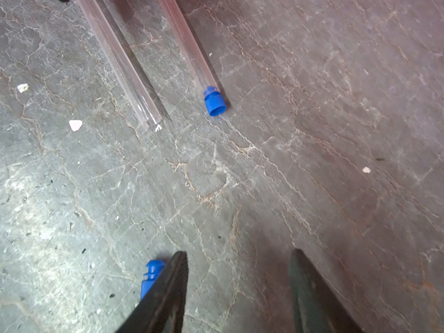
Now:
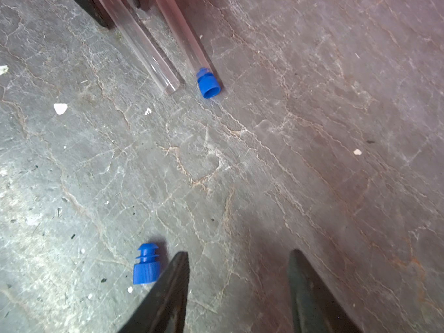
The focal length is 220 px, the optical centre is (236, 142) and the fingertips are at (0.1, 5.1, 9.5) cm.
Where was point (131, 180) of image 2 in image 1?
[140, 196]
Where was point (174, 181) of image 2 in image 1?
[183, 197]
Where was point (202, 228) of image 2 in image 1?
[208, 245]
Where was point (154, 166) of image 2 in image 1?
[163, 182]
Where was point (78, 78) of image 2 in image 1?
[93, 96]
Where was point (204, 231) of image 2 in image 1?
[211, 249]
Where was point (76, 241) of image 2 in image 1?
[87, 256]
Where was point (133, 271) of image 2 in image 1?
[140, 287]
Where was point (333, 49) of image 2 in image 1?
[341, 66]
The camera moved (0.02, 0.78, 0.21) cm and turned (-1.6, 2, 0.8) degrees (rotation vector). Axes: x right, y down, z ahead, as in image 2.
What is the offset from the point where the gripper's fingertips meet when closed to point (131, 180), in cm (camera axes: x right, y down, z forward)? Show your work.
In image 1: (140, 196)
Lens distortion: small, but non-square pixels can throw off triangulation
Depth ~ 15.6 cm
Right of the camera ~ -7.4 cm
Down from the camera ~ 2.5 cm
Offset = (right, down, depth) - fingertips = (-7.4, 2.5, 15.6) - (0.1, 5.1, 9.5) = (-7.5, -2.6, 6.1) cm
Between the fingers? no
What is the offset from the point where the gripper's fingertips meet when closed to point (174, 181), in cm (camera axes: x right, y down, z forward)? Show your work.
In image 1: (183, 197)
Lens distortion: small, but non-square pixels can throw off triangulation
Depth ~ 16.2 cm
Right of the camera ~ -4.5 cm
Down from the camera ~ 2.7 cm
Offset = (right, down, depth) - fingertips = (-4.5, 2.7, 16.2) - (0.1, 5.1, 9.5) = (-4.6, -2.4, 6.7) cm
Between the fingers? no
